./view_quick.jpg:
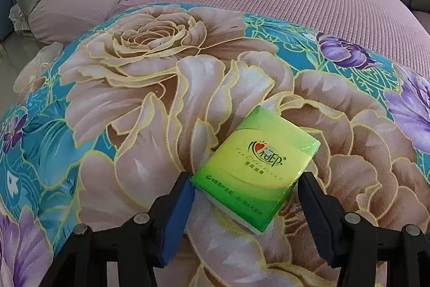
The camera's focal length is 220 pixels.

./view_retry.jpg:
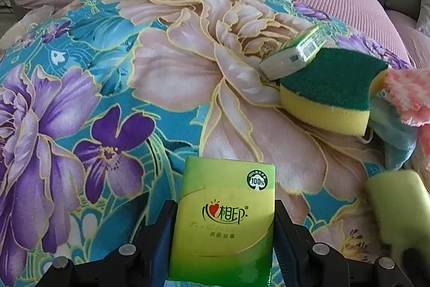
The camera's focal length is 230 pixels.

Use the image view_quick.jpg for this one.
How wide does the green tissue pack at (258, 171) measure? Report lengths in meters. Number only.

0.045

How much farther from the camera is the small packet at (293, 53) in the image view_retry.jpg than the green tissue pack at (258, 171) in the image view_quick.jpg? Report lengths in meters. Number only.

0.062

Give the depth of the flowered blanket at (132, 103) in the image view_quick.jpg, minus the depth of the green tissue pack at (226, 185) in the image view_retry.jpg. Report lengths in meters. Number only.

0.044

